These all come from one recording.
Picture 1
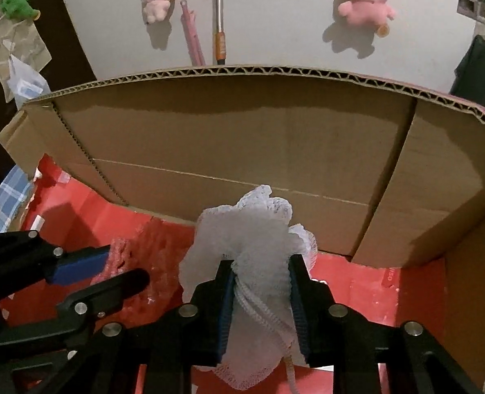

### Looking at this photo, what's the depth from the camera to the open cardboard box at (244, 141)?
Approx. 4.5 inches

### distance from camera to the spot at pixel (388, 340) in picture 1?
Approx. 2.3 inches

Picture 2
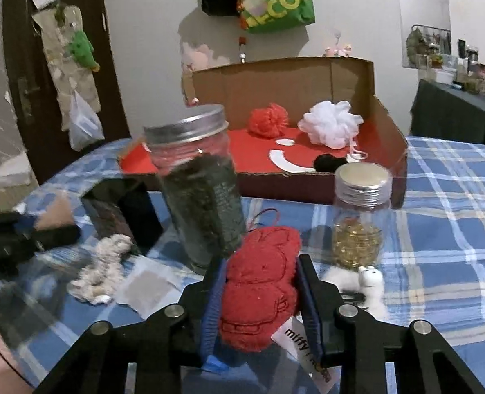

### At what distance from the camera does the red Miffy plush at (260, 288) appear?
Approx. 4.0 inches

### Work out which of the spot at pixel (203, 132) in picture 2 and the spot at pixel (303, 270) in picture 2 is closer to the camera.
The spot at pixel (303, 270) in picture 2

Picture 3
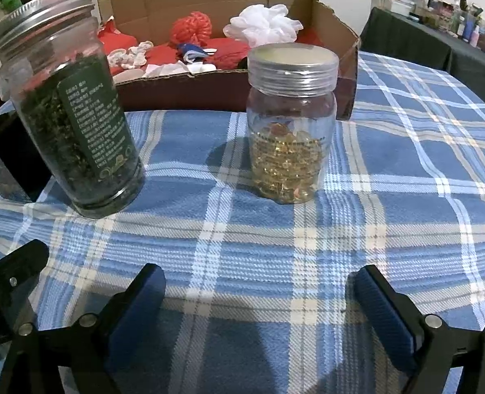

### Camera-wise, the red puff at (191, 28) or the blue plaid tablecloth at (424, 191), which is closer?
The blue plaid tablecloth

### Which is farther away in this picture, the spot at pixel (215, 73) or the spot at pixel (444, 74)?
The spot at pixel (444, 74)

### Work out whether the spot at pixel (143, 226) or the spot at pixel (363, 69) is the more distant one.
The spot at pixel (363, 69)

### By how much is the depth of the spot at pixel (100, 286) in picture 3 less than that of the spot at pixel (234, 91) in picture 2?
14.5 inches

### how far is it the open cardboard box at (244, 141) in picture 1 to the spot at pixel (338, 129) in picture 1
Approx. 1.7 inches

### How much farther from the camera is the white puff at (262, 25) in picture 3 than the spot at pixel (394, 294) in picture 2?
4.7 inches

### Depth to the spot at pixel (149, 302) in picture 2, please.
Approx. 6.9 inches

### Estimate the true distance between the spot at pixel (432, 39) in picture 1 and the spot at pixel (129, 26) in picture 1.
Approx. 50.6 inches

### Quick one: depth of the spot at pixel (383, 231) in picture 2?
Approx. 6.4 inches

